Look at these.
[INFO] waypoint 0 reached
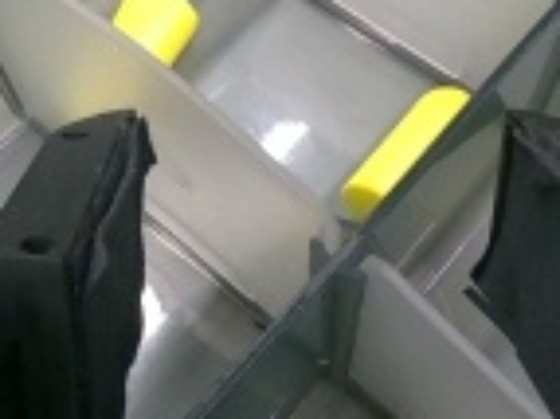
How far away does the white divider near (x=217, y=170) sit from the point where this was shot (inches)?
4 inches
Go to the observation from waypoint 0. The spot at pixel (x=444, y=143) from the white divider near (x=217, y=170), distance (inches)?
1 inch
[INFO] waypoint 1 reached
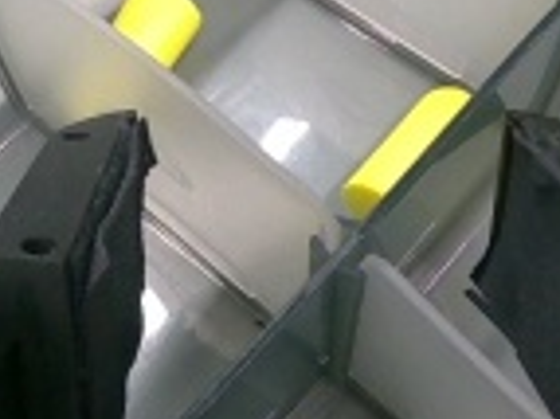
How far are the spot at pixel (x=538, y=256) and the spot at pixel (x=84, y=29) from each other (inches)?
2 inches
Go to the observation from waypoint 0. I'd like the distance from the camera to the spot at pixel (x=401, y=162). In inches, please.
4 inches
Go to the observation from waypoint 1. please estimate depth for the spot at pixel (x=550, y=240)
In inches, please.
3 inches
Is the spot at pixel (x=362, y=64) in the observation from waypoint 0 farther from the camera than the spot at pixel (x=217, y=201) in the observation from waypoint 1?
yes
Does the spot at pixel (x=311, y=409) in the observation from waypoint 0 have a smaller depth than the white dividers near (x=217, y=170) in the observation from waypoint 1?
no
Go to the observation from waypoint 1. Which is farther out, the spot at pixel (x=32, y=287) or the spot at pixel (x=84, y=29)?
the spot at pixel (x=84, y=29)
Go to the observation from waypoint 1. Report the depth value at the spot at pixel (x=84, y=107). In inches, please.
4 inches
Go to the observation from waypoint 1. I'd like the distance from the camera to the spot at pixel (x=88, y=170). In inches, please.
3 inches
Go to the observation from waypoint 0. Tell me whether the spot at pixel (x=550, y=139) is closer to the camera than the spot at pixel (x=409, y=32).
yes
